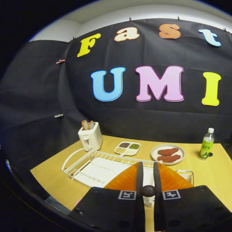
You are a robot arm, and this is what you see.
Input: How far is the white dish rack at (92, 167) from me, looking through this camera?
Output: ~494 mm
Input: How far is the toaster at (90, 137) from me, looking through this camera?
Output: ~641 mm
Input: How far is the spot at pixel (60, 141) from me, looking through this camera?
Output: ~1001 mm
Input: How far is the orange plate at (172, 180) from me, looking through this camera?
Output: ~75 mm
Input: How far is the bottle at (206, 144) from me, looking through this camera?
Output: ~353 mm
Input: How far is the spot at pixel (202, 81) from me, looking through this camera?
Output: ~528 mm
